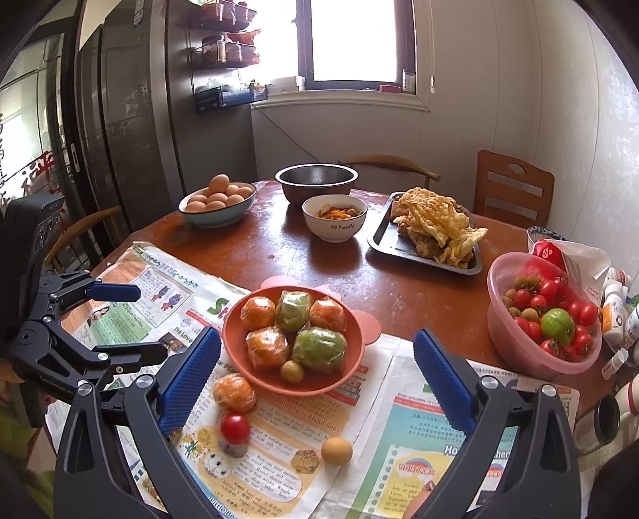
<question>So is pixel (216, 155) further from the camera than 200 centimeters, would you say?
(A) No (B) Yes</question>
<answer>(A)</answer>
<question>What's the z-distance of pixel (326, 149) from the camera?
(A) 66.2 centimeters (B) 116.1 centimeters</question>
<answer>(B)</answer>
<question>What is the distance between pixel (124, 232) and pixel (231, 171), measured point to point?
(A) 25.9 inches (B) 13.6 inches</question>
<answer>(A)</answer>
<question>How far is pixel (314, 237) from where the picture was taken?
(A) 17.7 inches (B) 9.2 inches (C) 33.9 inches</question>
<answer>(A)</answer>
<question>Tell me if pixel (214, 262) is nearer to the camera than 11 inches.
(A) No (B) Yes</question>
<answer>(A)</answer>
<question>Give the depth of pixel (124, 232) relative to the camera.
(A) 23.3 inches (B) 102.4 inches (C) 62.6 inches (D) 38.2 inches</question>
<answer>(D)</answer>
